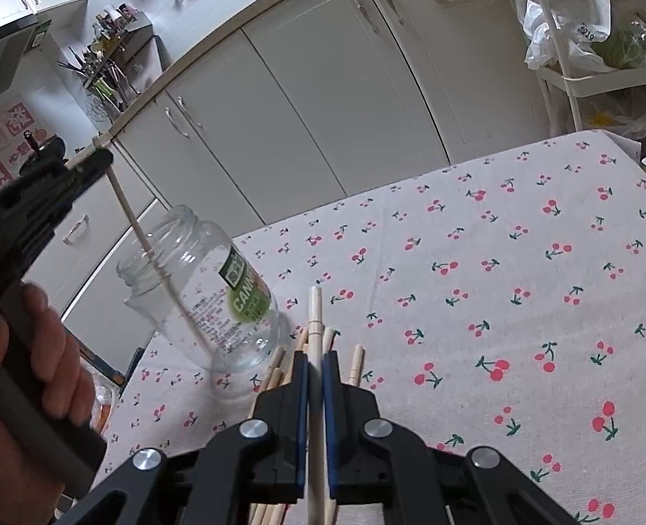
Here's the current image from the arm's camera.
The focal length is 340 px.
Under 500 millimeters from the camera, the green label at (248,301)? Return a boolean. True
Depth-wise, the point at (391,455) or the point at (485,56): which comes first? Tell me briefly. The point at (391,455) is closer to the camera.
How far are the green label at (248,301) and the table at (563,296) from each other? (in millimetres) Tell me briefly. It's about 191 millimeters.
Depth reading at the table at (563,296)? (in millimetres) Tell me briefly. Close to 152 millimeters.
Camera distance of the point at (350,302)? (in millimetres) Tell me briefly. It's roughly 242 millimeters from the lens.
